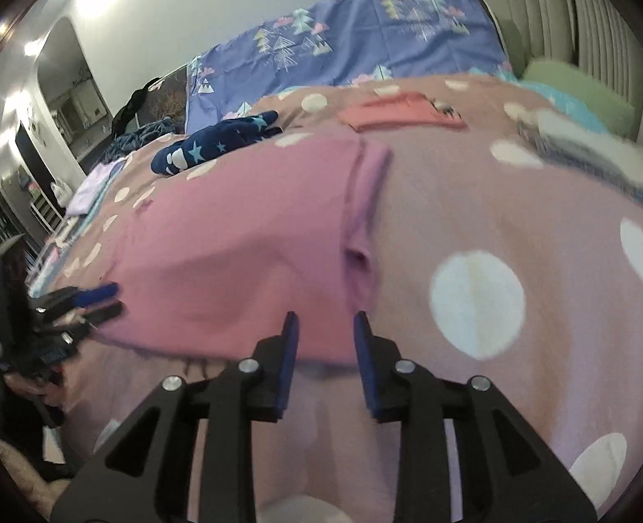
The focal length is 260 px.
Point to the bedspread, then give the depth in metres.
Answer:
(508, 363), 0.105 metres

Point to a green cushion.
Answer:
[579,89]

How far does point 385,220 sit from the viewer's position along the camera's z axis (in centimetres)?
19.7

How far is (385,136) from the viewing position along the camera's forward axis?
0.30 metres

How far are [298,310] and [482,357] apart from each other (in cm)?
11.9

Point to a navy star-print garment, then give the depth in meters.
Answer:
[215, 143], 0.498 meters

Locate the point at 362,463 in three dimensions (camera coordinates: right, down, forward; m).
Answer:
(0.021, 0.103, 0.097)

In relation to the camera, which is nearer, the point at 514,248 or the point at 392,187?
the point at 514,248

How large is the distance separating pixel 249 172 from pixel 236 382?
12.64 inches

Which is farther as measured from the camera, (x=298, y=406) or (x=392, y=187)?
(x=392, y=187)

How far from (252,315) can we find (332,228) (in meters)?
0.09

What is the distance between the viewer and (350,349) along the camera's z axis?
141mm

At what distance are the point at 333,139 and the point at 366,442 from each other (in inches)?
12.84

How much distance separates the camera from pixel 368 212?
20.6cm

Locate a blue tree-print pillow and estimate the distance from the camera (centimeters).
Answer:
(364, 48), 75.1 centimeters

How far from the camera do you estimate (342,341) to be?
14.5 centimetres

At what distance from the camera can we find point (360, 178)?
22.6 centimetres

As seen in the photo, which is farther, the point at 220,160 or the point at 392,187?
the point at 220,160

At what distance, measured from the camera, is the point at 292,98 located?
0.63 metres

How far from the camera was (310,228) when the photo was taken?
0.678ft

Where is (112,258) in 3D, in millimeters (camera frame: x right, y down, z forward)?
(-364, -2, 331)
